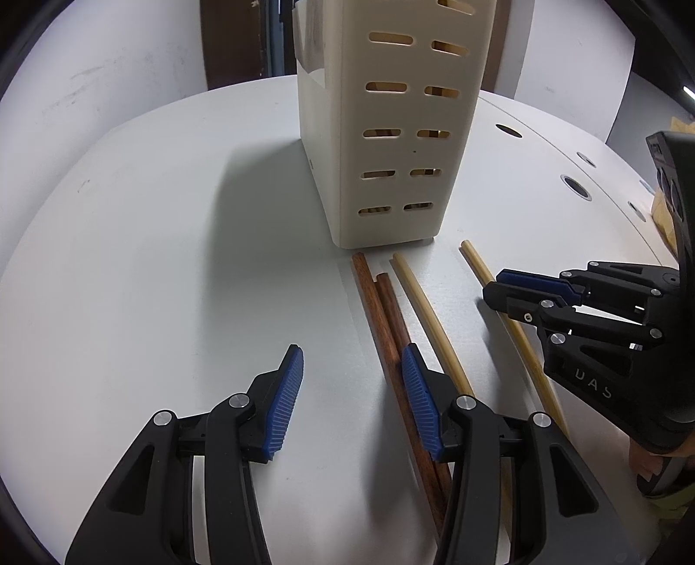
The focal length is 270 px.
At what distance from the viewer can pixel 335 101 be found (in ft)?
0.324

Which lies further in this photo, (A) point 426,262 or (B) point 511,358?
(A) point 426,262

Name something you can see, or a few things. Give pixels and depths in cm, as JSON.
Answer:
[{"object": "cream caddy", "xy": [390, 144], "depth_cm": 11.8}]

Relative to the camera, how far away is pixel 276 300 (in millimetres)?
148

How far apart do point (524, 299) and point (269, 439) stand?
128mm

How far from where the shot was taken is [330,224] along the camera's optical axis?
0.171m

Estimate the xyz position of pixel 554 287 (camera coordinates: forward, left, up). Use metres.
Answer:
(0.114, -0.109, 0.000)

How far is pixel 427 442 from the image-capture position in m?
0.074

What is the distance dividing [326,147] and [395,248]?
8.0 cm

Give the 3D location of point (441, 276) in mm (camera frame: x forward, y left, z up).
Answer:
(163, -56, 7)

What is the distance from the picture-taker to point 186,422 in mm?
68

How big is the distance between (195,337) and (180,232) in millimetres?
100

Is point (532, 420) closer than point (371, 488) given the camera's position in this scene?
Yes

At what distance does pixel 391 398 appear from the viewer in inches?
4.65

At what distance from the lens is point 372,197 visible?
0.470 feet

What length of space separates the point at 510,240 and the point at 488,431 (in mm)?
177

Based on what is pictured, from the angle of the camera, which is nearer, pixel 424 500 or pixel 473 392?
pixel 424 500

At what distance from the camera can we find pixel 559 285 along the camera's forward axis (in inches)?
4.40
